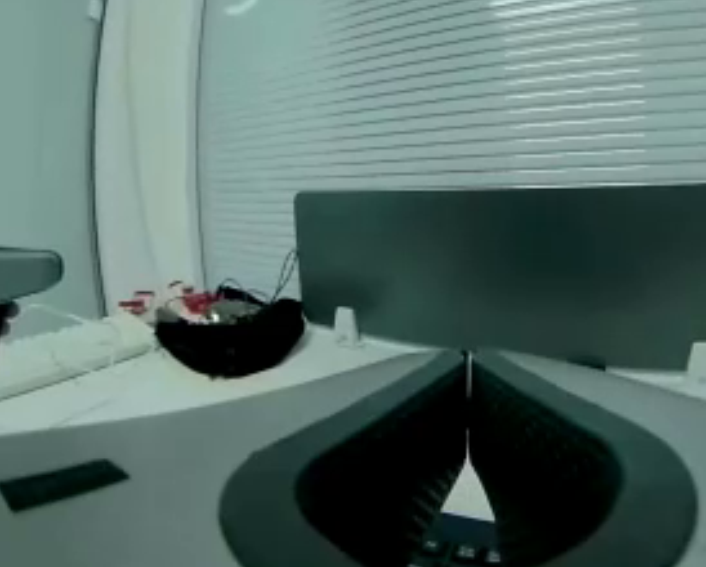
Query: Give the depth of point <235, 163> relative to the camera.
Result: 836mm
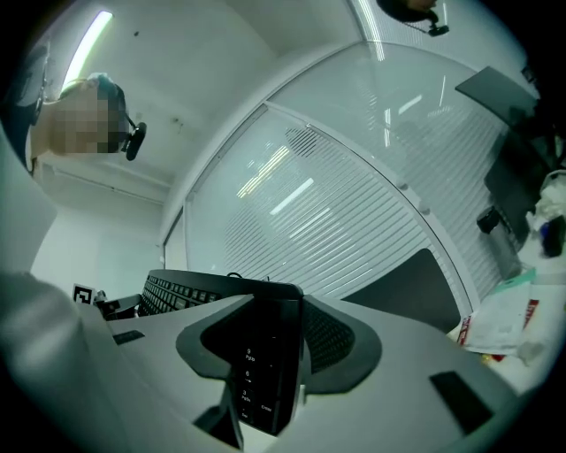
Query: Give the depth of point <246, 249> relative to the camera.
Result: 600mm
